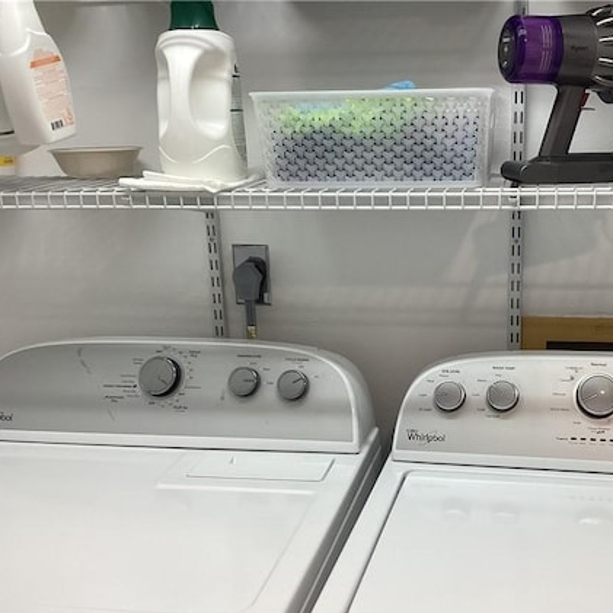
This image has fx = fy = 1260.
Q1. How far back from the lens is the plastic storage bin located at column 376, row 136 (m)?
A1. 1.80 m

Q2. The white bowl located at column 98, row 160 and the washer lid located at column 610, row 568: which is further from the camera?
A2. the white bowl

Q3. Where along the depth axis is the white plastic jug located at column 197, row 105, counting from the camera (m)?
A3. 1.82 m

Q4. What's the camera depth reading for the spot at column 83, row 251 (m)?
A4. 2.21 m

Q5. The white bowl located at column 98, row 160 is how far from the white plastic jug located at column 197, row 105 (m)?
A5. 0.27 m

Q6. Guess how far the spot at column 463, row 369 is from the lens. Answer in m.
A6. 1.95 m

Q7. What's the camera's distance to the spot at column 118, row 95 (m)?
A7. 2.11 m

Q8. Tell me if the spot at column 184, row 388 is beyond 0.8 m from the camera. Write 1 for yes and 0 for no.
A8. 1

